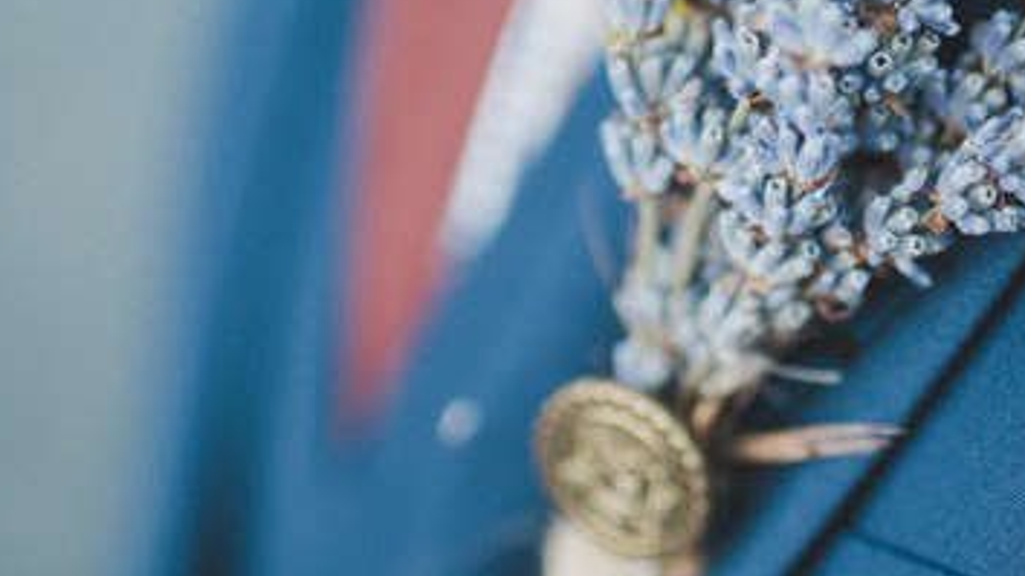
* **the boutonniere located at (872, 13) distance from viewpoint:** 6.5 inches
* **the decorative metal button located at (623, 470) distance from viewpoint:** 7.8 inches
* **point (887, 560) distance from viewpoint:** 7.6 inches
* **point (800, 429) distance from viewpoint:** 7.8 inches
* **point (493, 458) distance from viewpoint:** 9.2 inches
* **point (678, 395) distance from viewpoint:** 7.7 inches
